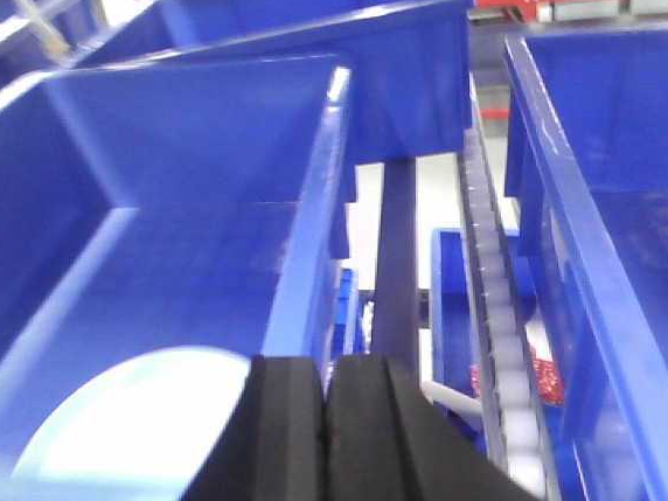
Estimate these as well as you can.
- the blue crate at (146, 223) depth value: 0.672m.
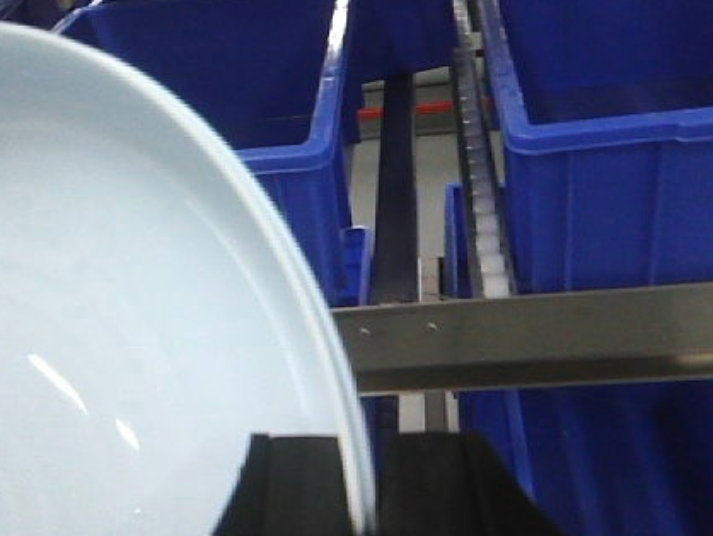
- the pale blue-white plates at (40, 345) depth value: 0.159m.
